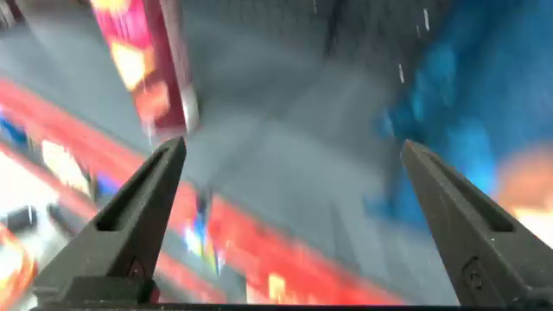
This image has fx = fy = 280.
Does the camera see point 114,37 at a greater distance than point 372,212? Answer in JSON. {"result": false}
Is it point 212,26 or point 339,176 that's closer to the camera? Answer in JSON. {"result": "point 339,176"}
Can you tell if point 344,123 is more than 200 millimeters away from the camera? Answer in JSON. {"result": true}
Give me the range from the camera to point 296,271. (in mm) Answer in JSON. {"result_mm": 234}
What is the distance between point 114,37 and point 344,123, measured point to point? (in mm) Answer in JSON. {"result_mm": 258}
Based on this photo, what's the distance between point 372,212 and point 257,172? (in mm) Answer in JSON. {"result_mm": 120}
what is distance of point 257,172 to the camera
(in mm) Answer in JSON. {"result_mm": 296}
